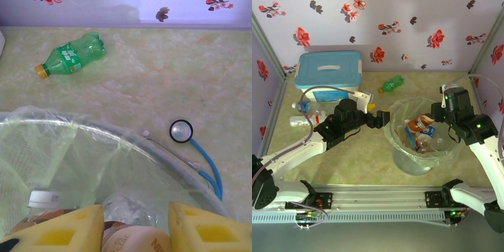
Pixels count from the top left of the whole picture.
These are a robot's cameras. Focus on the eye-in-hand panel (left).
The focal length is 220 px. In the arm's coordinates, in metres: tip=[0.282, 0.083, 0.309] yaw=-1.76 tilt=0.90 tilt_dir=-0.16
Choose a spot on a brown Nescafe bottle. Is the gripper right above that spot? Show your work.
Brown Nescafe bottle: at (138, 247)
Spot straight below the gripper: (142, 230)
Gap right in the picture ≈ 0.001 m
Gap up in the picture ≈ -0.013 m
Picture right, in the arm's axes = (cos(yaw), sin(yaw)) = (cos(-1.76), sin(-1.76)) = (-0.188, -0.982)
Picture up, in the arm's axes = (-sin(yaw), cos(yaw)) = (0.982, -0.188)
Move = gap right · picture right + gap up · picture up = 0.001 · (-0.188, -0.982) + (-0.013) · (0.982, -0.188) = (-0.013, 0.001) m
Goal = tip + move = (0.282, 0.083) + (-0.013, 0.001) = (0.269, 0.084) m
Distance to move = √((-0.013)² + 0.001²) = 0.013 m
Lined up (within 0.02 m)? 0.013 < 0.02, so yes
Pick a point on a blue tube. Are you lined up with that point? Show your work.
Blue tube: at (211, 162)
Spot straight below the gripper: (142, 230)
Gap right in the picture ≈ 0.134 m
Gap up in the picture ≈ 0.113 m
Picture right, in the arm's axes = (cos(yaw), sin(yaw)) = (cos(-1.76), sin(-1.76)) = (-0.188, -0.982)
Picture up, in the arm's axes = (-sin(yaw), cos(yaw)) = (0.982, -0.188)
Move = gap right · picture right + gap up · picture up = 0.134 · (-0.188, -0.982) + 0.113 · (0.982, -0.188) = (0.086, -0.153) m
Goal = tip + move = (0.282, 0.083) + (0.086, -0.153) = (0.368, -0.070) m
Distance to move = √(0.086² + (-0.153)²) = 0.176 m
Lined up (within 0.02 m)? 0.176 ≥ 0.02, so no
